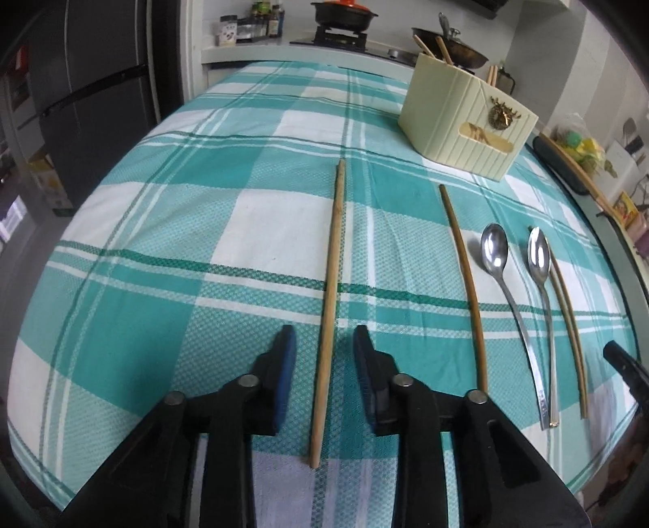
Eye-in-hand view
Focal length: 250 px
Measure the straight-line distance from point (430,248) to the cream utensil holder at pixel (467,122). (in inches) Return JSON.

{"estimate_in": 7.0}

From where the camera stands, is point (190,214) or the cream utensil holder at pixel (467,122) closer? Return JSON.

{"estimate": "point (190,214)"}

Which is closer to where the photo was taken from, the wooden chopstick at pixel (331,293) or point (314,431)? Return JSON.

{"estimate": "point (314,431)"}

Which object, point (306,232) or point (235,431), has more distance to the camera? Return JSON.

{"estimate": "point (306,232)"}

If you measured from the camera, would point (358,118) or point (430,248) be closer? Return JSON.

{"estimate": "point (430,248)"}

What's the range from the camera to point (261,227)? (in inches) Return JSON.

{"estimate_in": 6.6}

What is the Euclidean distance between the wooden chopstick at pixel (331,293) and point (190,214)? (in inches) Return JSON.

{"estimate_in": 4.7}

